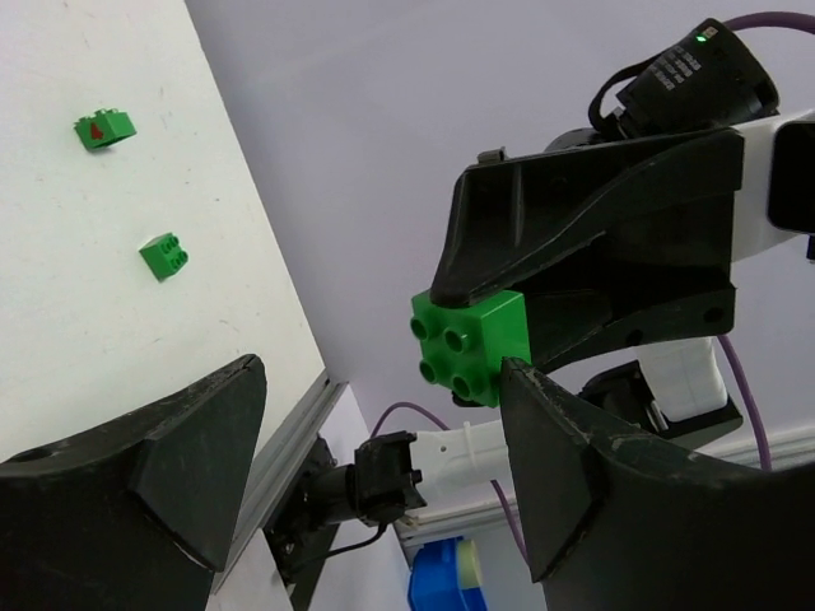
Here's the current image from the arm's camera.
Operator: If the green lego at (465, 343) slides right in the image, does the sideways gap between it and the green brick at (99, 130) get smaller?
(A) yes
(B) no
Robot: (B)
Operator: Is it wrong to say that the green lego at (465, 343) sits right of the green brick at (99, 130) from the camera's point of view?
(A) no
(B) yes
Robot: (A)
